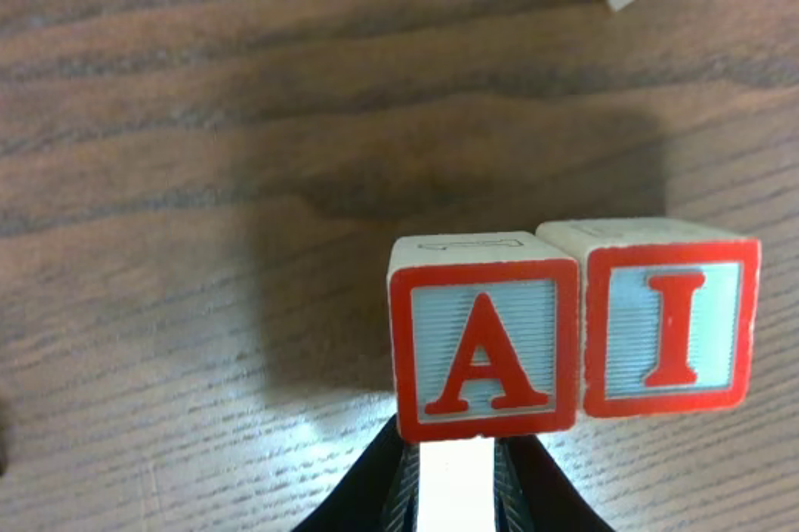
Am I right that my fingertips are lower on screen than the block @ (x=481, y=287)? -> Yes.
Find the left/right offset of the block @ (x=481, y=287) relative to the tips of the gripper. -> 0.2 in to the right to line up with the block @ (x=481, y=287).
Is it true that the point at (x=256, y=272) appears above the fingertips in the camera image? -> Yes.
